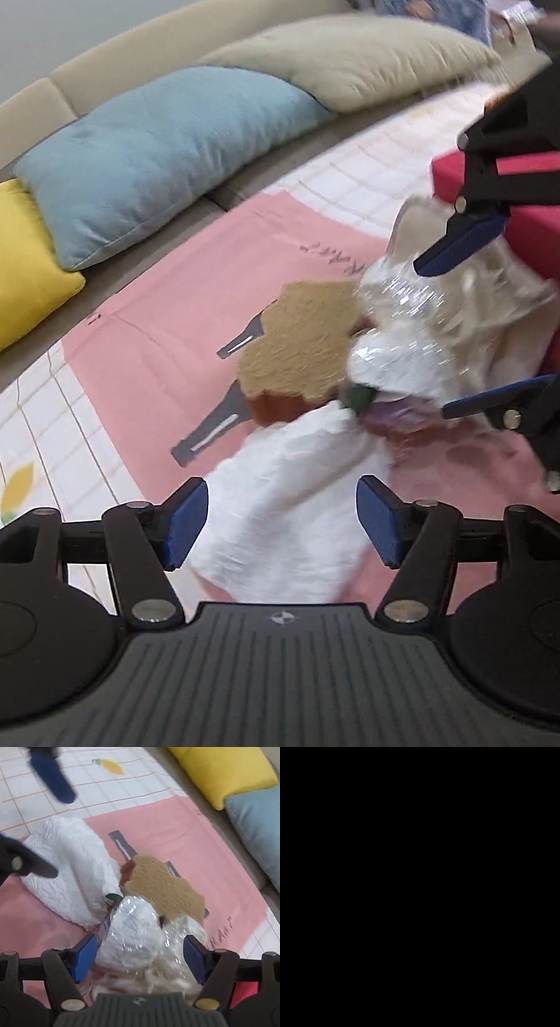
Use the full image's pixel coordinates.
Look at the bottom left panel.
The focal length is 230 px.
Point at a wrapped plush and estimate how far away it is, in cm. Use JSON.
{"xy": [135, 938], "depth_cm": 18.4}
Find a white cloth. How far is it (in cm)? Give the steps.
Location: (71, 875)
Edge pixels: (42, 903), (102, 841)
Size in pixels = sqrt((102 - 42)^2 + (903 - 841)^2) = 86 px
Actual size: about 9.2 cm
Distance = focal length * actual size / size in pixels = 230 * 9.2 / 86 = 24.6 cm
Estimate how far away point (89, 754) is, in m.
0.39
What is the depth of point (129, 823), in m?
0.34
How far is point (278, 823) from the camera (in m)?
0.44
